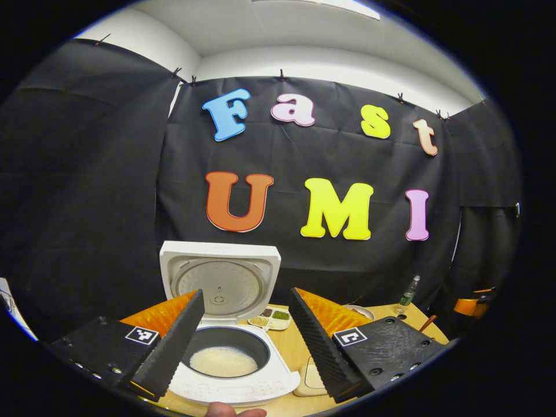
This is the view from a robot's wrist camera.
farthest of the point at column 180, row 258 and the point at column 372, row 314	point at column 372, row 314
distance camera to the point at column 285, row 88 (cm)	80.8
nearer item, the point at column 96, row 204 vs the point at column 209, row 163	point at column 96, row 204
the point at column 310, row 233 depth estimate (cm)	79.1
